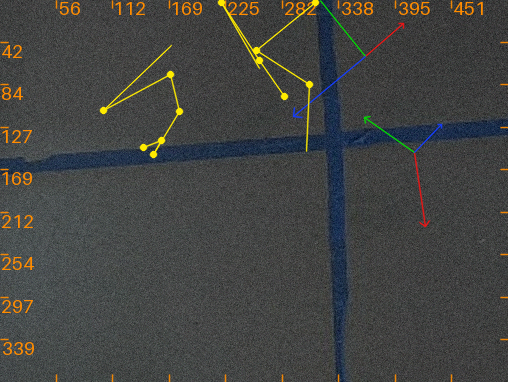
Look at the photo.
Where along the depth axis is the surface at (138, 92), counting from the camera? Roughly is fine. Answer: 17 inches
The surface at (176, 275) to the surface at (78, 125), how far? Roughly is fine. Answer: 4 inches
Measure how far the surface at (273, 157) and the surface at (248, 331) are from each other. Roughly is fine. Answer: 4 inches
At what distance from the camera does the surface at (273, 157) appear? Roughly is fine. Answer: 18 inches
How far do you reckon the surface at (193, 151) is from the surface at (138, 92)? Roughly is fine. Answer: 2 inches
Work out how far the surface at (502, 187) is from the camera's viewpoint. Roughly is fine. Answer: 18 inches
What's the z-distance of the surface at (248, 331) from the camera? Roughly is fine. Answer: 18 inches
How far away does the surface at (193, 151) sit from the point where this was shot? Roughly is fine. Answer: 18 inches
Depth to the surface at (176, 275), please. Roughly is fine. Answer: 18 inches
